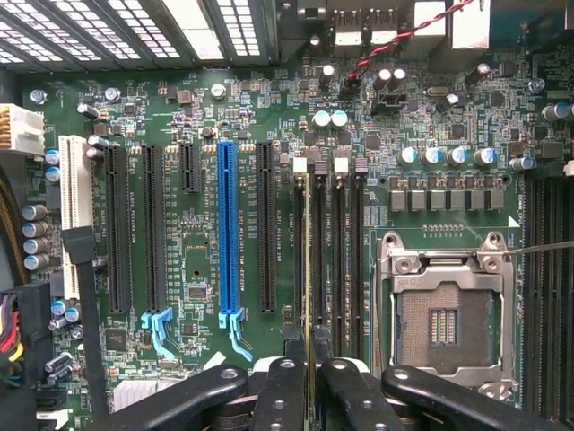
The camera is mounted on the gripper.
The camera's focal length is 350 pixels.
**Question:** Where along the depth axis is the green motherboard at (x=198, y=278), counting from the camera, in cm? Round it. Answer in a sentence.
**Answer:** I'd estimate 20 cm.

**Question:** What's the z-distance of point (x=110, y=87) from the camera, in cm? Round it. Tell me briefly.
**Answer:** Somewhere near 19 cm.

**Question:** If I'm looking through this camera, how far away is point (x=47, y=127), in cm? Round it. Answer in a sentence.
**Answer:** I'd say 19 cm.

